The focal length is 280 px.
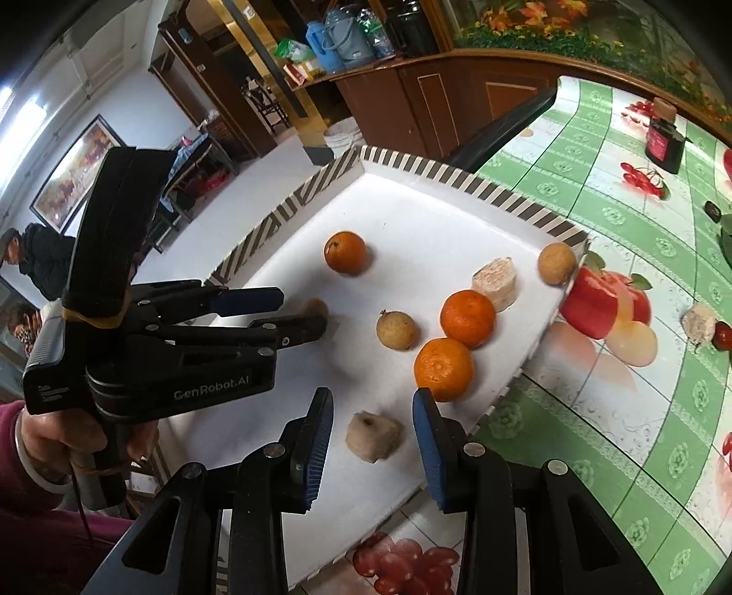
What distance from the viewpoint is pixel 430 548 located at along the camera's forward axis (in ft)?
0.385

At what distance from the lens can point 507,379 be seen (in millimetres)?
146

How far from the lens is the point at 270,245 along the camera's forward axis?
0.241 m

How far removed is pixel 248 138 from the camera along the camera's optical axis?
260.2cm

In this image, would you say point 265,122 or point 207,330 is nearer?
point 207,330

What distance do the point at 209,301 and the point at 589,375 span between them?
0.808ft

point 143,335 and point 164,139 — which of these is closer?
point 143,335

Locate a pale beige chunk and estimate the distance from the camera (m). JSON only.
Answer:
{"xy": [374, 436], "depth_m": 0.135}

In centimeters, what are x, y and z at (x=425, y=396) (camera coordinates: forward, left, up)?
(10.9, -2.3, -2.8)

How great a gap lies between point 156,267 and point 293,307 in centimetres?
344.6

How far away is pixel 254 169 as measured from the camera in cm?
270.3

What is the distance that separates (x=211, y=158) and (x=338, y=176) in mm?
3730

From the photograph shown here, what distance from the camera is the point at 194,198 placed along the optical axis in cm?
291.3

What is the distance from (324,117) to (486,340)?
6.442ft

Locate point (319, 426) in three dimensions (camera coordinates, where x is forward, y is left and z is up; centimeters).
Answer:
(9.2, 1.7, -3.5)

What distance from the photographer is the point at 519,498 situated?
0.061 m

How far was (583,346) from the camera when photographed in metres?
0.137
